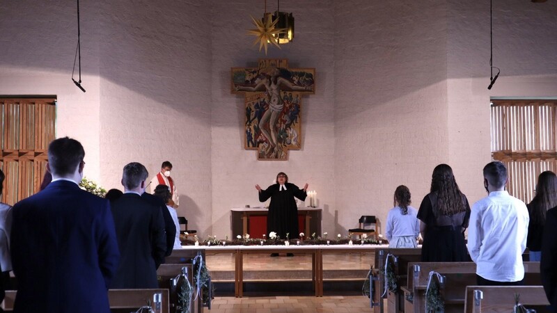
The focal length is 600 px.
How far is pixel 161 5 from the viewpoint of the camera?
12172 mm

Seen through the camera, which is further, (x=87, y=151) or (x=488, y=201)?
(x=87, y=151)

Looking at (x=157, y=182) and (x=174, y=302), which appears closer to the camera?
(x=174, y=302)

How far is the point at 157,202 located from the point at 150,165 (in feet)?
25.8

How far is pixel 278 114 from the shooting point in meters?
13.5

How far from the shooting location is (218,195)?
535 inches

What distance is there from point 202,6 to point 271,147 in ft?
11.6

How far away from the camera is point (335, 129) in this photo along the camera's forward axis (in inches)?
541

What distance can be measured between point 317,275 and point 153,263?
4.41m

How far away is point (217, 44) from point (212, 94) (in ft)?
3.87

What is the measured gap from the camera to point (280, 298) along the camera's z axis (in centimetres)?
801

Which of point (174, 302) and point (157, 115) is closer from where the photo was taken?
point (174, 302)

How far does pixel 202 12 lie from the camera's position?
13.5m

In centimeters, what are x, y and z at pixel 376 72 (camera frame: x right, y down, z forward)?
(205, -176, 1262)

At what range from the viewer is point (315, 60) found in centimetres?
1387

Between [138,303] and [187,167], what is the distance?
379 inches

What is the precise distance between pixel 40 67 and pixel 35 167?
1669 mm

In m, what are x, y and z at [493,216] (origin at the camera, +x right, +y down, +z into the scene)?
(1.37, 0.39, 3.85)

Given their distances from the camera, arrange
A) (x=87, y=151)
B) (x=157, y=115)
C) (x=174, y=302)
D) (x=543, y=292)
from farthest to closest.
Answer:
(x=157, y=115), (x=87, y=151), (x=174, y=302), (x=543, y=292)

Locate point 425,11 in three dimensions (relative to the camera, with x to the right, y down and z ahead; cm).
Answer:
(277, -274, 1136)

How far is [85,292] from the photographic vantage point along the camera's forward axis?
262cm

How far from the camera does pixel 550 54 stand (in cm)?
1062

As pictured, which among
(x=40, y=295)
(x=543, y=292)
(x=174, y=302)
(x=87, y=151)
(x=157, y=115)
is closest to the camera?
(x=40, y=295)
